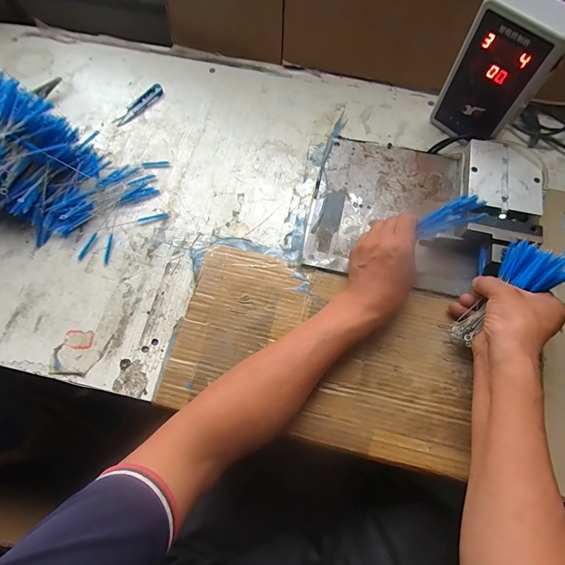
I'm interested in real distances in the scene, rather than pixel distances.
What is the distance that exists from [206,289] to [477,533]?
0.378m

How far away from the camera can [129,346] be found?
42.7 centimetres

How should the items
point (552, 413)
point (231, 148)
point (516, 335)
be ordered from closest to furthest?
point (516, 335) → point (552, 413) → point (231, 148)

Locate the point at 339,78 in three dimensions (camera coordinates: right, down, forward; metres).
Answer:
(0.104, -0.370, 0.595)

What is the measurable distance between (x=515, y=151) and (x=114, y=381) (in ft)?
2.044

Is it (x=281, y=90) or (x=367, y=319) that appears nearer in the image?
(x=367, y=319)

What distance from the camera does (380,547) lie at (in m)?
0.408

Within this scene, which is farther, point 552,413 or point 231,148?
point 231,148

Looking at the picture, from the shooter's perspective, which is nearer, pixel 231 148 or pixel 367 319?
pixel 367 319

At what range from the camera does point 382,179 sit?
49.8 cm

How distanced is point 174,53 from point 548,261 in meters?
0.698

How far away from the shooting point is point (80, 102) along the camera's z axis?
585 millimetres

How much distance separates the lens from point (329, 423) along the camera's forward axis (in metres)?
0.386

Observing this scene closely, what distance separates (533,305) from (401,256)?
0.139 metres

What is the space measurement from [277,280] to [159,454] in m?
0.242

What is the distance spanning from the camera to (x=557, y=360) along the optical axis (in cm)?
40.3

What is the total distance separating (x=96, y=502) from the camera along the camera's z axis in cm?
25.1

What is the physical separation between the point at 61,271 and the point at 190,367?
0.238m

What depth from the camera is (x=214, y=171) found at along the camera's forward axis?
52.5 cm

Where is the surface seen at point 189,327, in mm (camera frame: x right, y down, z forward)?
(-121, 58, 431)

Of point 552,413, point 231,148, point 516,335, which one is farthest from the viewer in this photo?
point 231,148

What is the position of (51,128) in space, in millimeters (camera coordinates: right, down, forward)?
(-328, -219, 474)

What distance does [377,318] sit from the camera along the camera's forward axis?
1.242 ft
